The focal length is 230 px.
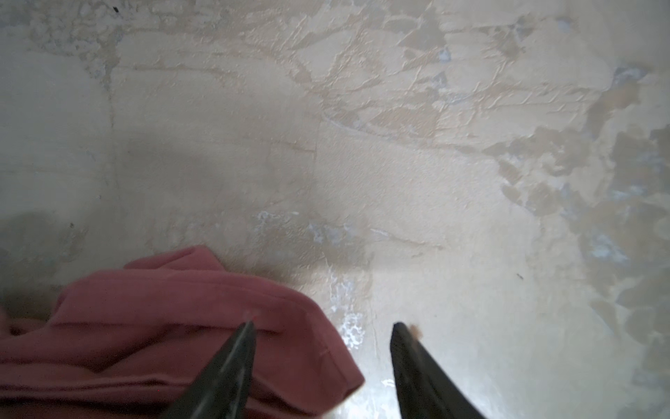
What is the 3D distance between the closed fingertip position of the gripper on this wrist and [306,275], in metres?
0.053

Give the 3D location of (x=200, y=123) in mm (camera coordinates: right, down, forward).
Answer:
(-80, -49, 155)

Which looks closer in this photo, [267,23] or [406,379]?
[406,379]

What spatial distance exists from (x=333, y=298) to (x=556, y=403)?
139 mm

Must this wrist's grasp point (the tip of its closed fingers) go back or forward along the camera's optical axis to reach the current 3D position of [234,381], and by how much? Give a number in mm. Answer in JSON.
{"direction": "back", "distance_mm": 24}

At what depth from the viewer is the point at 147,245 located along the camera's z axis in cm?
15.2

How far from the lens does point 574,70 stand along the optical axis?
145mm

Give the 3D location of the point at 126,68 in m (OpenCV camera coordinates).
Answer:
(-0.133, -0.086, 0.160)

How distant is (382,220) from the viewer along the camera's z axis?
0.478ft

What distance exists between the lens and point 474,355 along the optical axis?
139 mm

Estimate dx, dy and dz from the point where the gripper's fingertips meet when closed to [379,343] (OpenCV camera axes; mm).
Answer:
(36, 28, 48)

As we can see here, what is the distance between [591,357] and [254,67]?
0.857 feet

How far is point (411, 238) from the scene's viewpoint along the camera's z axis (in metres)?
0.144

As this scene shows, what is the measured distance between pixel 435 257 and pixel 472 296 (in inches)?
1.18

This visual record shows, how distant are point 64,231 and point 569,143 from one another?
326 millimetres

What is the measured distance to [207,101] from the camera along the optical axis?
155 millimetres

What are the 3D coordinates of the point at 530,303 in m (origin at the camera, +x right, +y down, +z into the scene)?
(0.124, 0.056, 0.139)

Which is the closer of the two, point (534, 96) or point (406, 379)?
point (406, 379)

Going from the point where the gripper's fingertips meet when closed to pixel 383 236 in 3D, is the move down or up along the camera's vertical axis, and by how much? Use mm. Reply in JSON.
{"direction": "up", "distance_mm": 32}

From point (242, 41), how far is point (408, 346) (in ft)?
0.606

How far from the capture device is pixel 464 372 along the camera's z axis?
0.139 meters

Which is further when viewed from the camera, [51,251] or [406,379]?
[51,251]

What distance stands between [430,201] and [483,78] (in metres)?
0.081

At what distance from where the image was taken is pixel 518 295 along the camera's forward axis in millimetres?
140

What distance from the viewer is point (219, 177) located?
152mm
